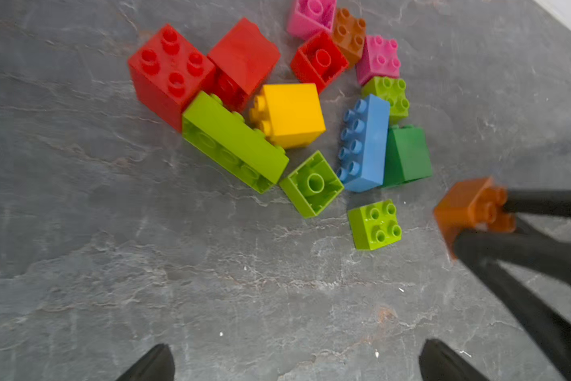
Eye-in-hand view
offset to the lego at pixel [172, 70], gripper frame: 0.064 meters to the left, 0.083 meters up, 0.093 meters forward.
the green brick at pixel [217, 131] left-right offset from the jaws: 0.044 meters to the left.
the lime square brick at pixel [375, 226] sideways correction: 0.062 meters to the right.
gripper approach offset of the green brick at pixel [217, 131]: 0.095 meters.
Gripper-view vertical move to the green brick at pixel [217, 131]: Up.
